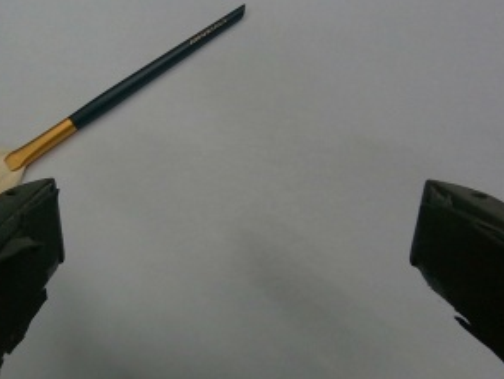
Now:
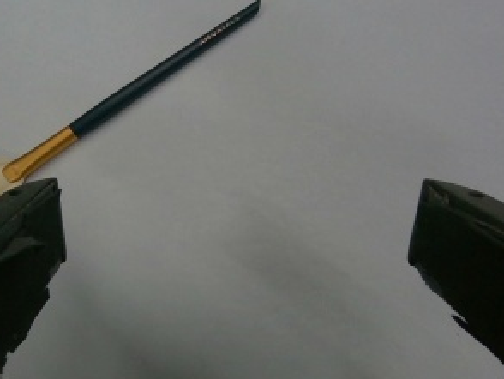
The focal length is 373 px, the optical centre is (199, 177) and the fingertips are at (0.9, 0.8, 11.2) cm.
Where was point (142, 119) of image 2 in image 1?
[138, 112]
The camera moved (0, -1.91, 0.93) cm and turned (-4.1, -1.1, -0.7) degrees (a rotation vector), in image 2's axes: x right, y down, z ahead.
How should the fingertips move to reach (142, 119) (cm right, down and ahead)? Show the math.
Same point in image 1: (138, 112)
Lens distortion: small
Corrected for the turn = (138, 112) rotated by (4.1, 1.1, 0.7) degrees = (145, 84)
Shift in y = 84 - 119 = -35 px
Pixels from centre = 84 - 177 = -93 px
Depth = (focal length · move down - pixels from centre · move ahead) / shift = (373 · (-1.91) - (-93) · 0.93) / (-35) = (-712.43 - (-86.49)) / (-35) = -625.94 / (-35) = 17.9 cm
Right of the camera = (x - centre x) · depth / focal length = (142 - 199) · 17.9 / 373 = -2.7 cm
Down from the camera = (y - centre y) · depth / focal length = (119 - 177) · 17.9 / 373 = -2.8 cm
From the fingertips = (right, down, depth) - fingertips = (-2.7, -2.8, 17.9) - (0.9, 0.8, 11.2) = (-3.6, -3.6, 6.7) cm
Between the fingers? no
